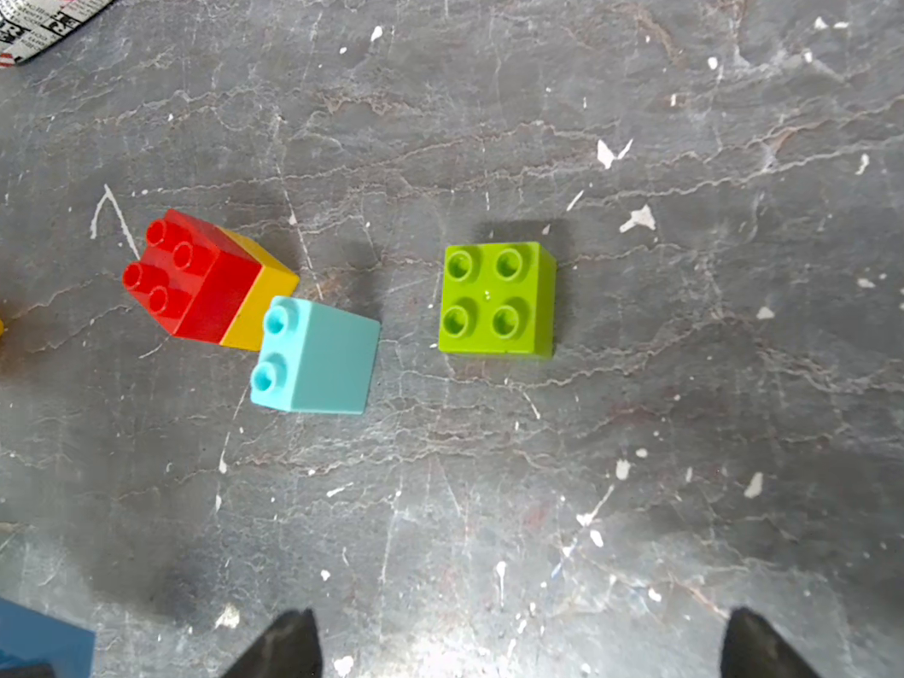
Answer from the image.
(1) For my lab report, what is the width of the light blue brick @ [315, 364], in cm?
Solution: Approx. 3.7 cm.
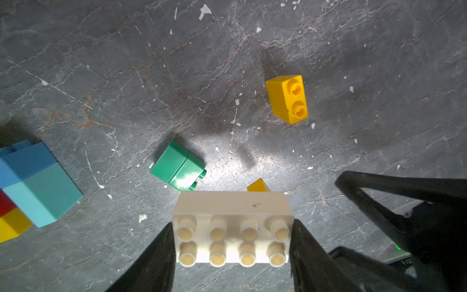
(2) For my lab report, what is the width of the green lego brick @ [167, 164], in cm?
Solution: Approx. 1.9 cm.
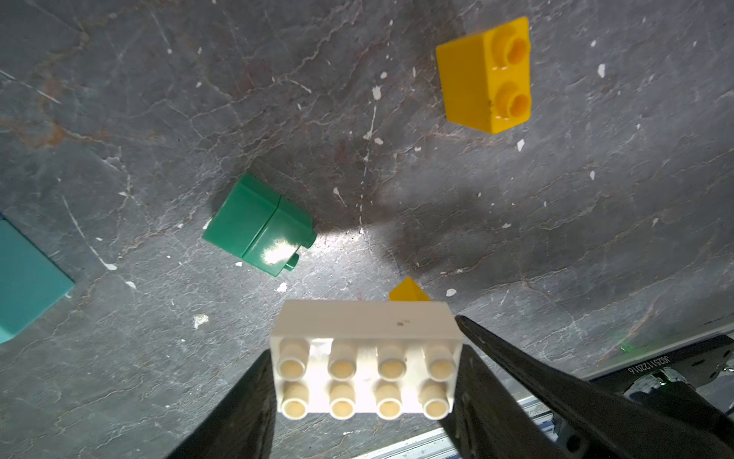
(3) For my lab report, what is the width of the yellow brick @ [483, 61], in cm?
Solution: Approx. 3.7 cm.
